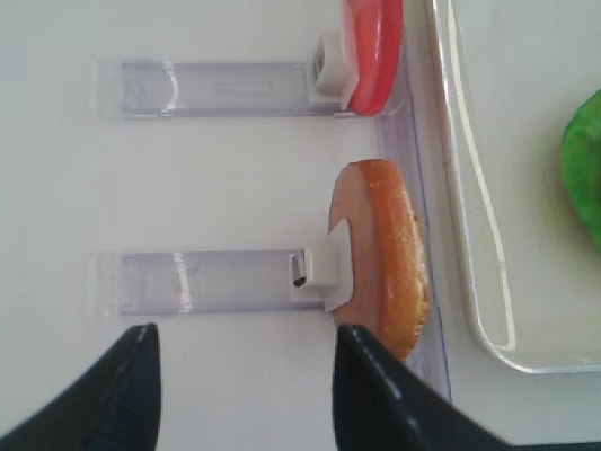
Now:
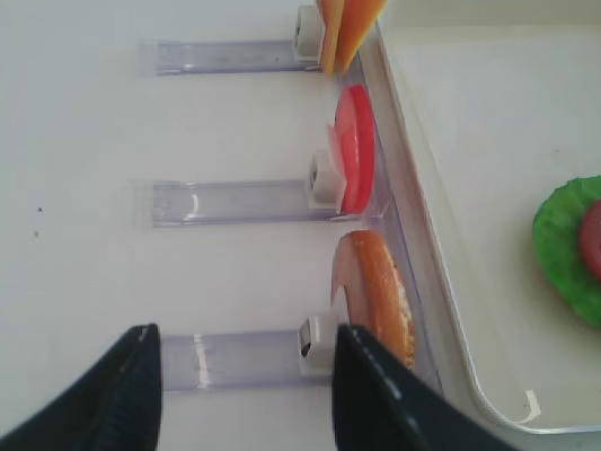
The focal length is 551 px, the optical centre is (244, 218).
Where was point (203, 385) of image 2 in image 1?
[185, 309]
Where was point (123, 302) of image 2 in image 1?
[92, 212]
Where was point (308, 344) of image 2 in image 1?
[302, 278]
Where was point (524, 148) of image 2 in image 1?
[568, 30]
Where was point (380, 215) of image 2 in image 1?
[392, 113]
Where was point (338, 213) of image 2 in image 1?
[344, 109]
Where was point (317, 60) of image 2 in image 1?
out of view
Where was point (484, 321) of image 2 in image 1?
[491, 243]
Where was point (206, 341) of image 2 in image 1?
[188, 260]
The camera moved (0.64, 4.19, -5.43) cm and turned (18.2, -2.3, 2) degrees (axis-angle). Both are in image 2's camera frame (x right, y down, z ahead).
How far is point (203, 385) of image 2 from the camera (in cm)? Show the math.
Same point in image 1: (185, 309)
Lens distortion: small
With the camera's turn undone = (185, 309) rotated by (-18.2, 2.3, -2) degrees = (209, 507)
Parallax in y = 507 − 385 = 122 px
Pixels from centre = 507 − 218 = 289 px
Depth = (focal length × move down − pixels from centre × move ahead) / parallax = (551 × 4.19 − 289 × (-5.43)) / 122 = (2308.69 − (-1569.27)) / 122 = 3877.96 / 122 = 31.8 cm
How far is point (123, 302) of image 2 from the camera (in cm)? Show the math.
Same point in image 1: (92, 212)
Lens distortion: small
With the camera's turn undone = (92, 212) rotated by (-18.2, 2.3, -2) degrees = (112, 397)
Parallax in y = 397 − 302 = 95 px
Pixels from centre = 397 − 218 = 179 px
Depth = (focal length × move down − pixels from centre × move ahead) / parallax = (551 × 4.19 − 179 × (-5.43)) / 95 = (2308.69 − (-971.97)) / 95 = 3280.66 / 95 = 34.5 cm
